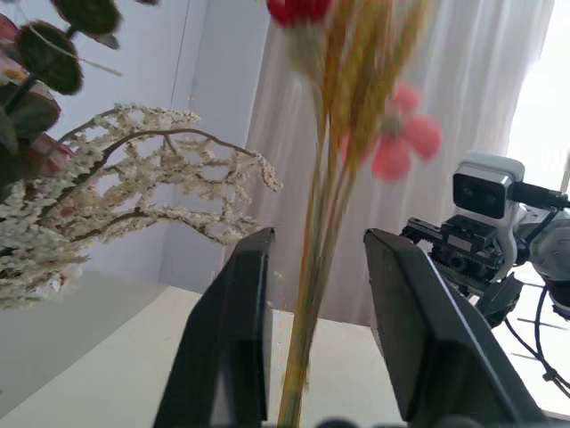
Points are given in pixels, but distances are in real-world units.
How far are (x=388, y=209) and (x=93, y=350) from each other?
721 millimetres

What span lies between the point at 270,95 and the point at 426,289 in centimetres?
88.7

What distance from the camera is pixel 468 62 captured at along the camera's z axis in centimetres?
89.2

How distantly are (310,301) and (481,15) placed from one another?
3.519 ft

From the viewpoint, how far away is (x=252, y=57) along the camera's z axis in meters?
0.875

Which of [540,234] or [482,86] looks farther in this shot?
[482,86]

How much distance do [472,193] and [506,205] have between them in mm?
24

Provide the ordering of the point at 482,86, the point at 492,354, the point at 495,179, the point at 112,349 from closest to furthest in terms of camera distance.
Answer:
the point at 492,354, the point at 495,179, the point at 112,349, the point at 482,86

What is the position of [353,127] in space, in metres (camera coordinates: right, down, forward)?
(0.018, -0.024, 0.094)

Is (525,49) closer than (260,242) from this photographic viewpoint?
No

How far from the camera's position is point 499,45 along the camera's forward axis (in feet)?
2.946

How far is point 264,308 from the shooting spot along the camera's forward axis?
6.5cm

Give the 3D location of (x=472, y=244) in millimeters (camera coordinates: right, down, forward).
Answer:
(142, 22, 265)

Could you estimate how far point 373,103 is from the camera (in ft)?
0.308

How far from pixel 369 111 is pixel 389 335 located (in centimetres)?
5.7

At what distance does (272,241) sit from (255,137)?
2.772 feet

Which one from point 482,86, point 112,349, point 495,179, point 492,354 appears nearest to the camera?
point 492,354

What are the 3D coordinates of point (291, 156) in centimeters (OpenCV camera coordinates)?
(1.3, -15.6, 91.7)

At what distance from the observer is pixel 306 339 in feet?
0.347

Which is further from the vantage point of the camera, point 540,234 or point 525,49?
point 525,49

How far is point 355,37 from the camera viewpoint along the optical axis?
9.5cm

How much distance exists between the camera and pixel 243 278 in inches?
2.79

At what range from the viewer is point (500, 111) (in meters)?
0.915
